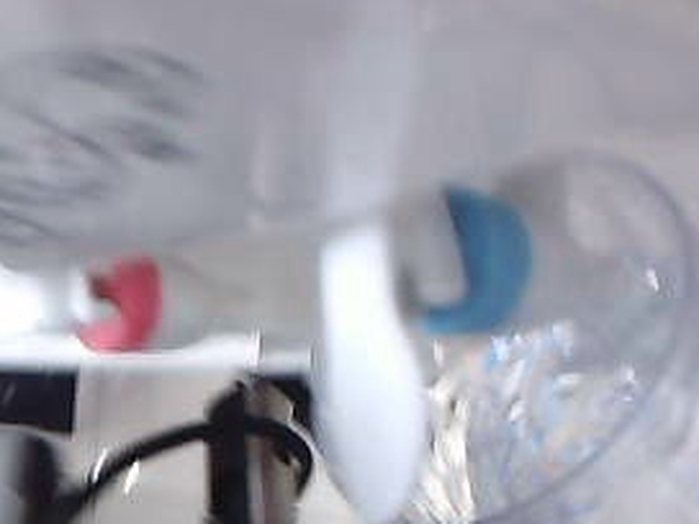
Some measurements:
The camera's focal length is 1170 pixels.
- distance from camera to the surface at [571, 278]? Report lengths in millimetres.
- around 195 mm
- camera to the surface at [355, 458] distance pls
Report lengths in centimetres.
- around 16 cm
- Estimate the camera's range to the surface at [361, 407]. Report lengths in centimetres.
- around 16 cm
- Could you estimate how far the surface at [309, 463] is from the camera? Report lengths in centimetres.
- around 24 cm
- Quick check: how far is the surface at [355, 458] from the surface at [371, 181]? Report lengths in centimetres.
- around 4 cm
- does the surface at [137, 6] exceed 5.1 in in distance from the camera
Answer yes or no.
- no
